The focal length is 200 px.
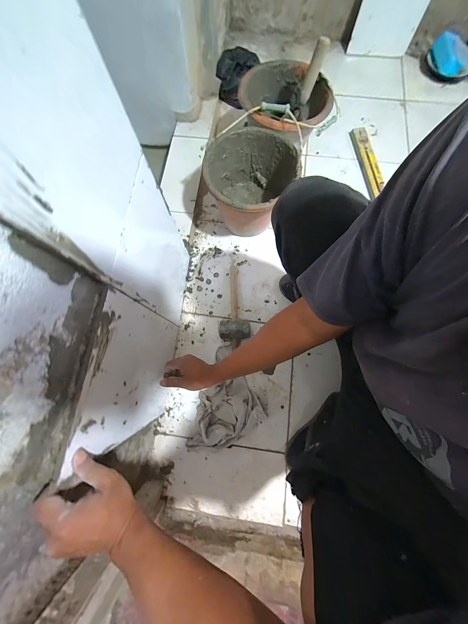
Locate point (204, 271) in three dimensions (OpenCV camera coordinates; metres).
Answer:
(-0.101, -0.139, 0.676)

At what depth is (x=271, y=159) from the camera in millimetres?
635

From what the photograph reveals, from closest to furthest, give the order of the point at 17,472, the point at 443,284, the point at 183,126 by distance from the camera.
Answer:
1. the point at 443,284
2. the point at 17,472
3. the point at 183,126

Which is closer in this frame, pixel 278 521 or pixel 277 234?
pixel 277 234

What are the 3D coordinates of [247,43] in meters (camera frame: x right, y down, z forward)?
(0.066, -1.315, 0.974)

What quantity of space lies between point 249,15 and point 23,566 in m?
1.690

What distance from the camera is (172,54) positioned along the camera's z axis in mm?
658

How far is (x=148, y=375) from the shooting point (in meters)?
0.433

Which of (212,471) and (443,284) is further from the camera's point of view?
(212,471)

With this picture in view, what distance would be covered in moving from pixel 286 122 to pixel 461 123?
0.612 m

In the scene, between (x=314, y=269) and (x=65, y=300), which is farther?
(x=314, y=269)

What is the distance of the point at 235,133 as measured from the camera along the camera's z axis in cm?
58.4

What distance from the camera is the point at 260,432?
54.8cm

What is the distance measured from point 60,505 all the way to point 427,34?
2.025 m

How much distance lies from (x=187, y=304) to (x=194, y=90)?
848 mm

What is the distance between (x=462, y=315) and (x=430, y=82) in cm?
143.8

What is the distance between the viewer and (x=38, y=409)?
0.219m

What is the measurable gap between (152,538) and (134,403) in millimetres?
207

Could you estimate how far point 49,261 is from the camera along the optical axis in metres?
0.212

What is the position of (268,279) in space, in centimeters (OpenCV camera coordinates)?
(11.5, -10.9, 66.8)

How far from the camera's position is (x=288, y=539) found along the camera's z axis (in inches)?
19.32

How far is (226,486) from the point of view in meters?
0.523

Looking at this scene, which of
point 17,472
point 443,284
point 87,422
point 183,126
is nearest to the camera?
point 443,284
